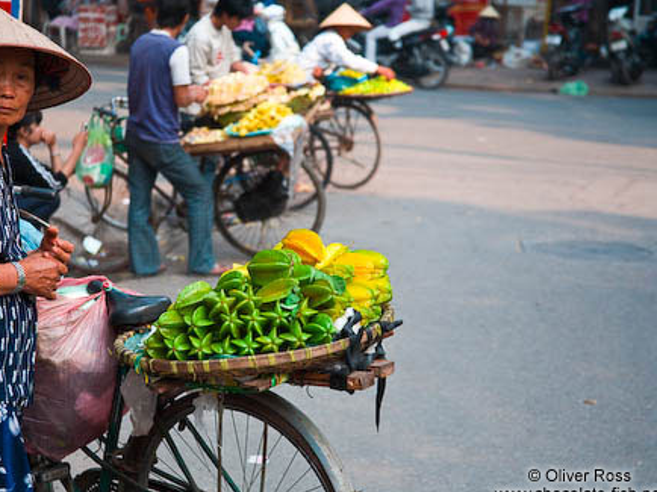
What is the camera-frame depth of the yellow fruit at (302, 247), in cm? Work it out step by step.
Edge pixels: (287, 232), (324, 257)
Actual span across the line of sight ≈ 13.2 cm
Apparent span = sqrt((324 - 287)^2 + (257 - 232)^2) = 45 px
Focal length ≈ 1010 px
Distance from the camera = focal length * actual span / apparent span = 1010 * 13.2 / 45 = 296.3 cm
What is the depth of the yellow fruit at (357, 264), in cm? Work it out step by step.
Edge pixels: (333, 264), (387, 259)
Actual span across the line of sight ≈ 15.6 cm
Apparent span = sqrt((387 - 333)^2 + (264 - 259)^2) = 54 px
Distance from the camera = focal length * actual span / apparent span = 1010 * 15.6 / 54 = 291.8 cm
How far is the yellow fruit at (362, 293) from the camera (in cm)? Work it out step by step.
Edge pixels: (348, 293), (375, 293)
Actual span across the line of sight ≈ 7.5 cm
Apparent span = 375 - 348 = 27 px
Distance from the camera = focal length * actual span / apparent span = 1010 * 7.5 / 27 = 280.6 cm
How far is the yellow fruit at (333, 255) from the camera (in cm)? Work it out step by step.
Edge pixels: (315, 267), (341, 243)
Actual span across the line of sight ≈ 10.5 cm
Apparent span = sqrt((341 - 315)^2 + (267 - 243)^2) = 35 px
Distance from the camera = focal length * actual span / apparent span = 1010 * 10.5 / 35 = 303.0 cm
